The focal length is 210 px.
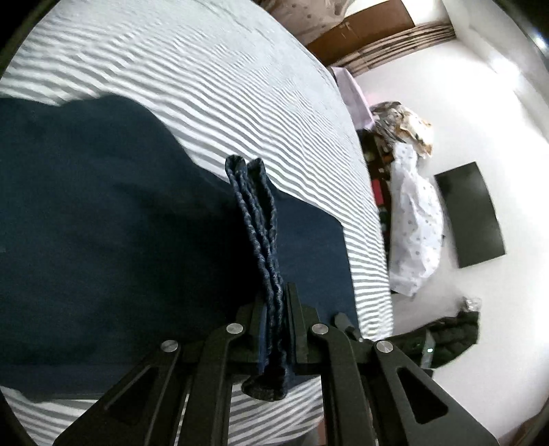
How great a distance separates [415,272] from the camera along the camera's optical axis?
1.34 meters

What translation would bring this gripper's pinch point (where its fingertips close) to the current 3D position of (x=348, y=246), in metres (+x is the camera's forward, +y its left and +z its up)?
(0.331, -0.169, 0.000)

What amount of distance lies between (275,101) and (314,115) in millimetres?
196

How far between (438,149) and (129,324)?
8.859 ft

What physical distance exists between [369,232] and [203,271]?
574 mm

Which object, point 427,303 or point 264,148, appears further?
point 427,303

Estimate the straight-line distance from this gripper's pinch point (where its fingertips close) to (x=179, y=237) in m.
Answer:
0.09

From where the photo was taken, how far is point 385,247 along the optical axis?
1561mm

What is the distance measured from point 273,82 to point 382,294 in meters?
0.70

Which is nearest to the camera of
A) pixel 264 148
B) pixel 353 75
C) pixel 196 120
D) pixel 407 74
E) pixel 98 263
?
pixel 98 263

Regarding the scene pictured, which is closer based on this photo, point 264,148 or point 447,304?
point 264,148

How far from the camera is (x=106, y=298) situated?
0.355 feet

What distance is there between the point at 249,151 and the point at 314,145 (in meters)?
0.24

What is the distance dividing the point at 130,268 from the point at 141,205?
0.165 feet

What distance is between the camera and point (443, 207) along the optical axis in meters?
1.56

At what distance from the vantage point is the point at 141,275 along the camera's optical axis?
13.4cm

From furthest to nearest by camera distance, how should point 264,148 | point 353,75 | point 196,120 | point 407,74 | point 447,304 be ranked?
point 353,75
point 407,74
point 447,304
point 264,148
point 196,120

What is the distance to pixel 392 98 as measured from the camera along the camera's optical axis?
220.1cm

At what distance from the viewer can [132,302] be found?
0.12 m

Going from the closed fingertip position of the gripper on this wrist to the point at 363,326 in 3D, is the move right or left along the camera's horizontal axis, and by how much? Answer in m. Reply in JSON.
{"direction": "right", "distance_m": 0.216}

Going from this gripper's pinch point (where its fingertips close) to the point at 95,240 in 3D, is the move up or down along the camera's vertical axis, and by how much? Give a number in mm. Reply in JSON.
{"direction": "up", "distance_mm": 28}

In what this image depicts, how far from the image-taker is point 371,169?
1.79 m

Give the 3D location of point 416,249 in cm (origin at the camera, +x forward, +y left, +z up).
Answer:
(135.1, -108.0, -14.0)

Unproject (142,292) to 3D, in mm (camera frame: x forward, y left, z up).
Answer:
(131, 99, -46)

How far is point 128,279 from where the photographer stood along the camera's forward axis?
4.94 inches

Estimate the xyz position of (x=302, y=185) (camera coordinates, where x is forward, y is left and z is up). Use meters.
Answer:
(0.362, -0.048, 0.079)
